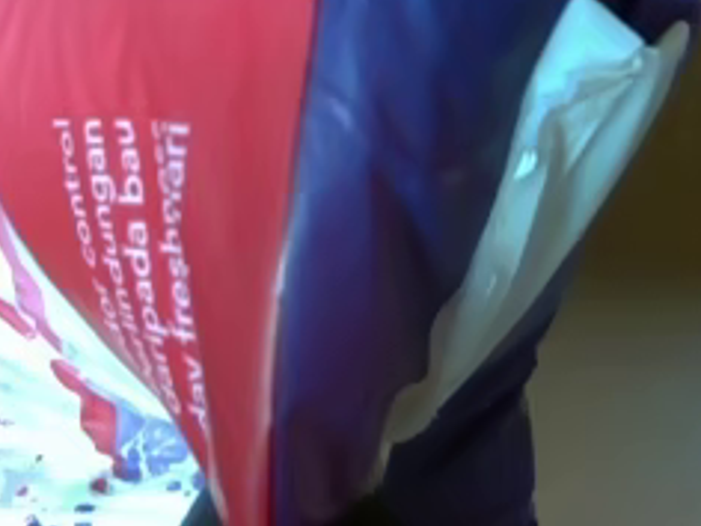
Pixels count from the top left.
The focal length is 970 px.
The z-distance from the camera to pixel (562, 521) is 264 mm.
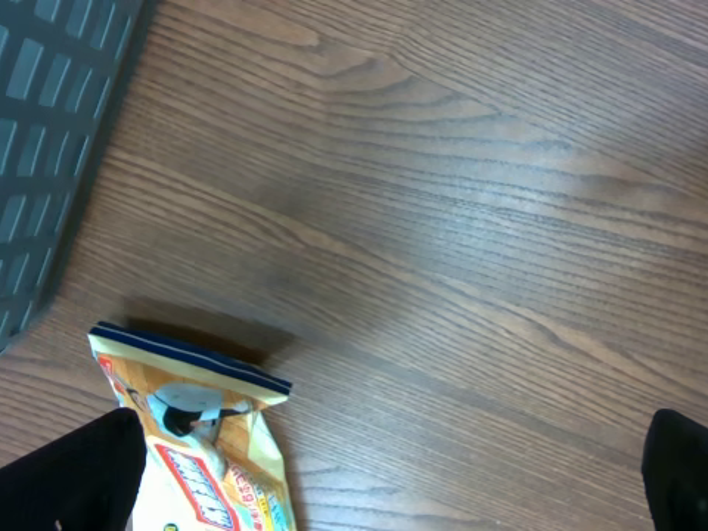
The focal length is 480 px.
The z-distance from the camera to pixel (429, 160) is 330 mm.
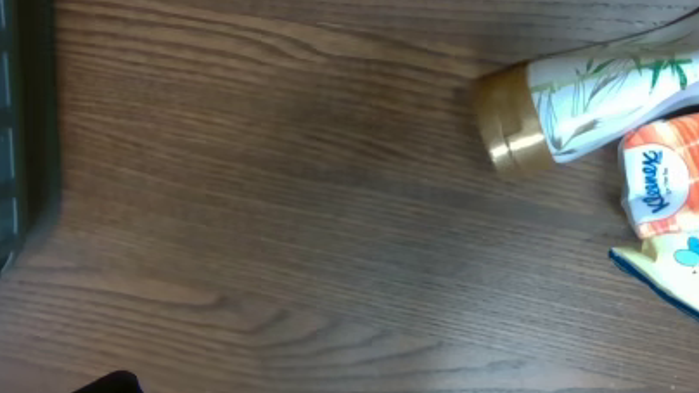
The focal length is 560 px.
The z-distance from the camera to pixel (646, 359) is 288 mm.
